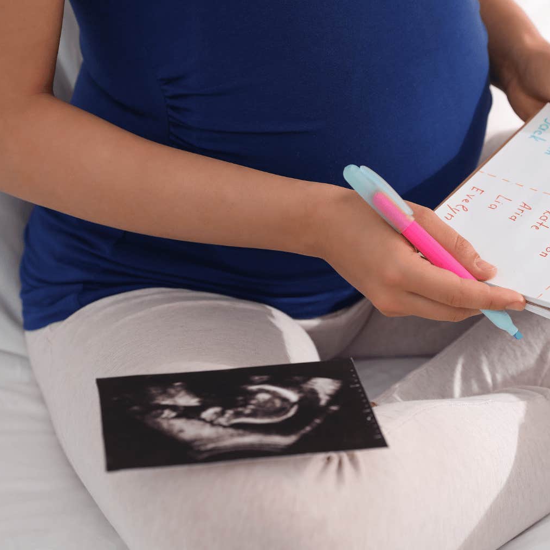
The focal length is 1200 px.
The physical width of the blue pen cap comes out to 1.5 cm.
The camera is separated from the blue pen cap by 62.6 cm.
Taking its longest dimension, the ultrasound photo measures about 13.3 cm.
